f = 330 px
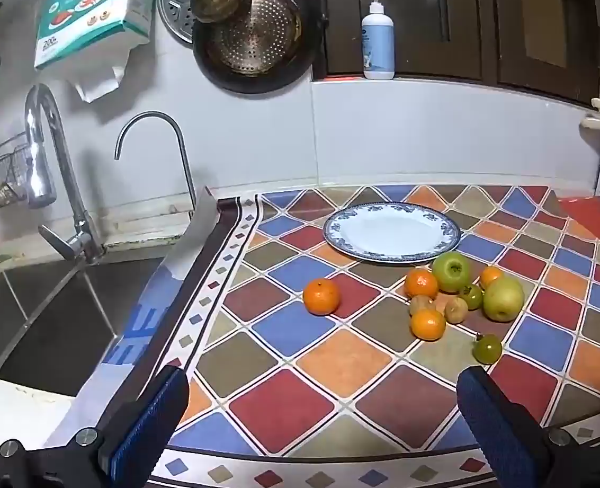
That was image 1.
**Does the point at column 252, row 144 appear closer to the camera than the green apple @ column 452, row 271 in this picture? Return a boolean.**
False

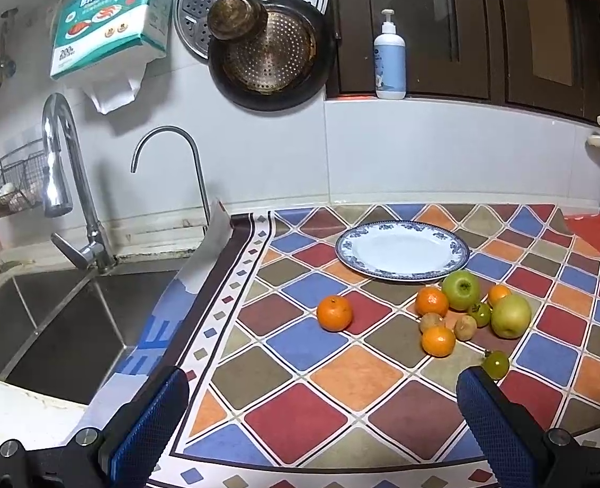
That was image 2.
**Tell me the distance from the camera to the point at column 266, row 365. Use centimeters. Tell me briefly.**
Estimated at 32.2 cm.

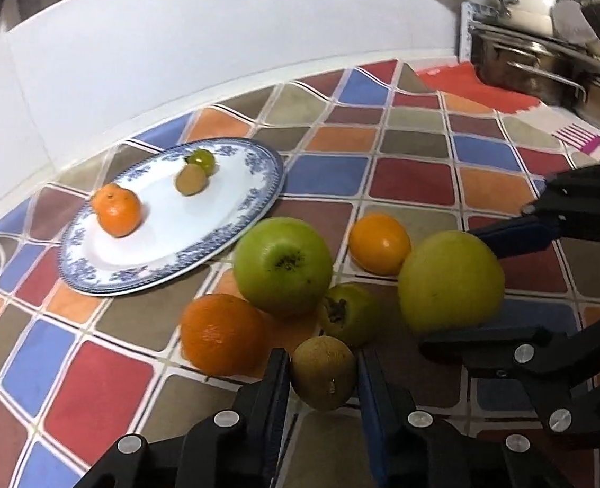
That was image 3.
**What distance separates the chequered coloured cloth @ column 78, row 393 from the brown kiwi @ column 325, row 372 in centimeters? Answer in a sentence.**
I get 15.4 cm.

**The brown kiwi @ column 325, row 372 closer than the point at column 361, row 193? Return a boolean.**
True

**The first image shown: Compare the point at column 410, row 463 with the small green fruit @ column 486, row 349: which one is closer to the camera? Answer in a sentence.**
The point at column 410, row 463 is closer to the camera.

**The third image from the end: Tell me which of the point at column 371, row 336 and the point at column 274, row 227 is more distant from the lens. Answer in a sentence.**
That would be the point at column 274, row 227.

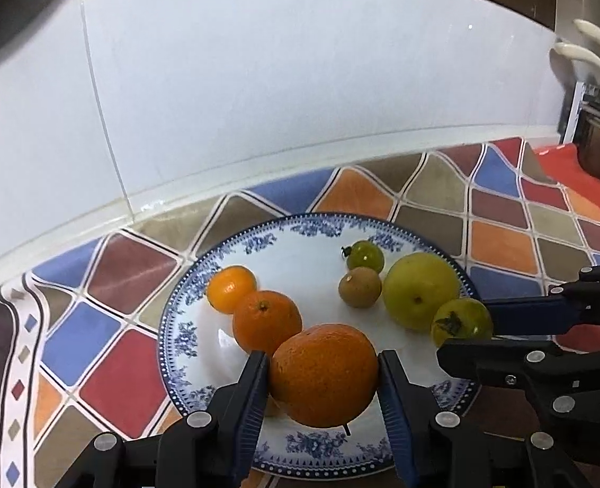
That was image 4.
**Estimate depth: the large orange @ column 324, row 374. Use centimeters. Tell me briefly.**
Maybe 9.6 cm.

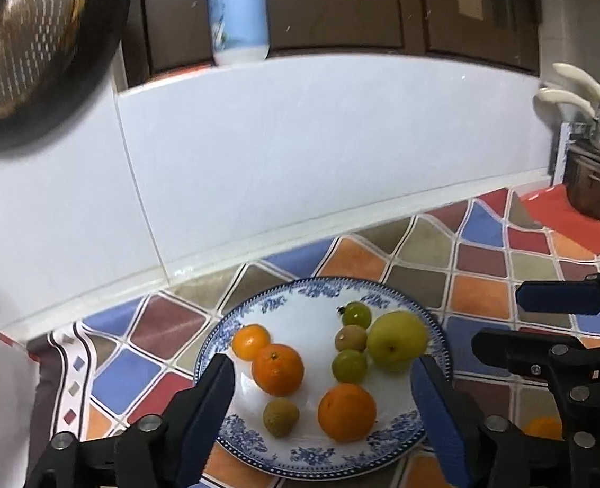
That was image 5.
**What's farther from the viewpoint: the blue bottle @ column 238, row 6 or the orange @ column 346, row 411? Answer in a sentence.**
I think the blue bottle.

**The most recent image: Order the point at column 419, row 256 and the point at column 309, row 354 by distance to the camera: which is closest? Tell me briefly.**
Going with the point at column 309, row 354.

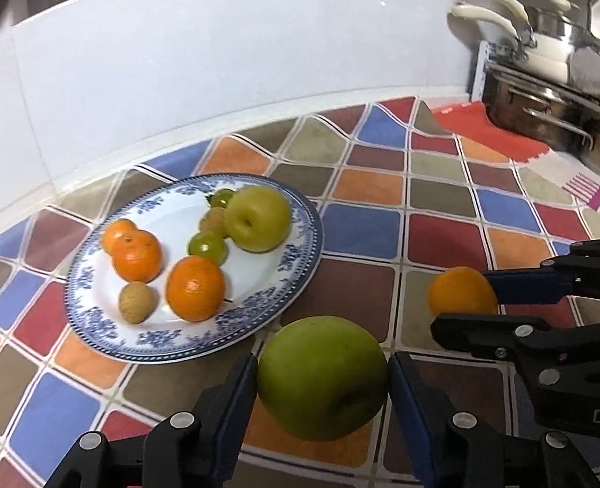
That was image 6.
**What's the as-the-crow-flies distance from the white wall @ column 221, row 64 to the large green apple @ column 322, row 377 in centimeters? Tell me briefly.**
Somewhere around 35.3 cm.

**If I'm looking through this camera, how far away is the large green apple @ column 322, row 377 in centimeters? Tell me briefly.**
Depth: 9.8 cm.

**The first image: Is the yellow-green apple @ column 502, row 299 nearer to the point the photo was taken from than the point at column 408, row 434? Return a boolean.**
False

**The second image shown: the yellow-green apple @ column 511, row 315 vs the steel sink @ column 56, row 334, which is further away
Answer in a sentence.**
The steel sink, it's more distant.

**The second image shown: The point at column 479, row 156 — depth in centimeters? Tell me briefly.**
Roughly 58.8 cm.

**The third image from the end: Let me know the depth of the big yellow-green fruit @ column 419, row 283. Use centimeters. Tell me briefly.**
17.9 cm or so.

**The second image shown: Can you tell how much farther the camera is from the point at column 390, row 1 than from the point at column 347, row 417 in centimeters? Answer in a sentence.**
It's 28.6 cm deeper.

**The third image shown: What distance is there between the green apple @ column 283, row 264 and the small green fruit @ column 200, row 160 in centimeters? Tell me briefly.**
approx 19.0 cm

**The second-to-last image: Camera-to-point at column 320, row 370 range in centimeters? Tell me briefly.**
26.0 cm or so.

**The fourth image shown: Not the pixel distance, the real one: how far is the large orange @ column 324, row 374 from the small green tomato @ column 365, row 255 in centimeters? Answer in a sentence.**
They're about 14.5 cm apart.

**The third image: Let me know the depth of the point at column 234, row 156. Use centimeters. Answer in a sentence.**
I'd estimate 31.4 cm.

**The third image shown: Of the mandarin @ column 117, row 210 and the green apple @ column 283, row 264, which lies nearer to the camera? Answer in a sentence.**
That's the green apple.

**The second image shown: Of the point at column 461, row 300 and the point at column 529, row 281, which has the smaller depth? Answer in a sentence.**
The point at column 461, row 300 is nearer.

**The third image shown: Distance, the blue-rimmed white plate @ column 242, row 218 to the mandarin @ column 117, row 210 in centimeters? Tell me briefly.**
Roughly 11.0 cm.

